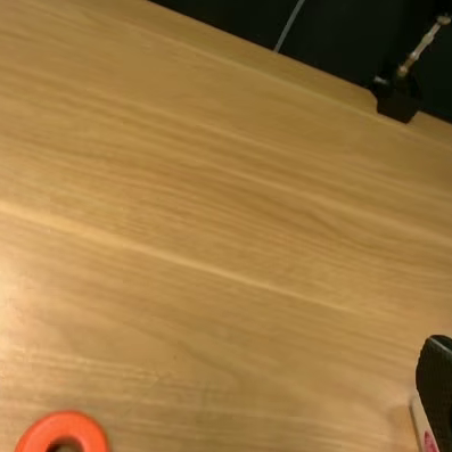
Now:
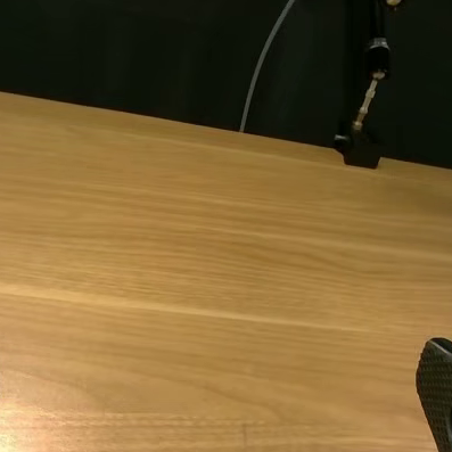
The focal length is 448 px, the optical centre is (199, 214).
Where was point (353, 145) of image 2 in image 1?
[391, 92]
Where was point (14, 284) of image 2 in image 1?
[3, 199]
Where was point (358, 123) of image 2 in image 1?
[403, 69]
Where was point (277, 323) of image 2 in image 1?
[261, 288]
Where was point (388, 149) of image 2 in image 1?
[427, 100]
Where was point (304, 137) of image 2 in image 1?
[342, 69]
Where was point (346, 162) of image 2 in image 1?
[379, 109]
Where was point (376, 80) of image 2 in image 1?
[439, 24]
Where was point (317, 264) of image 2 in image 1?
[317, 228]
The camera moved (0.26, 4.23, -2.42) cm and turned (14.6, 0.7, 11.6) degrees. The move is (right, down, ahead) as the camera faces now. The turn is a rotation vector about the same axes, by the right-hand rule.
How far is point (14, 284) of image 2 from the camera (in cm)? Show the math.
Match in image 1: (3, 199)
Lens distortion: small
Corrected for the turn = (3, 199) rotated by (-14.6, -0.7, -11.6) degrees = (2, 357)
Shift in y = 357 - 284 = 73 px
Pixels from centre = 357 - 214 = 143 px
Depth = (focal length * move down - pixels from centre * move ahead) / shift = (448 * 4.23 - 143 * (-2.42)) / 73 = (1895.04 - (-346.06)) / 73 = 2241.1 / 73 = 30.7 cm
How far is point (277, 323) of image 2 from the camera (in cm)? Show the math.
Match in image 1: (261, 288)
Lens distortion: small
Corrected for the turn = (261, 288) rotated by (-14.6, -0.7, -11.6) degrees = (287, 397)
Shift in y = 397 - 323 = 74 px
Pixels from centre = 397 - 214 = 183 px
Depth = (focal length * move down - pixels from centre * move ahead) / shift = (448 * 4.23 - 183 * (-2.42)) / 74 = (1895.04 - (-442.86)) / 74 = 2337.9 / 74 = 31.6 cm
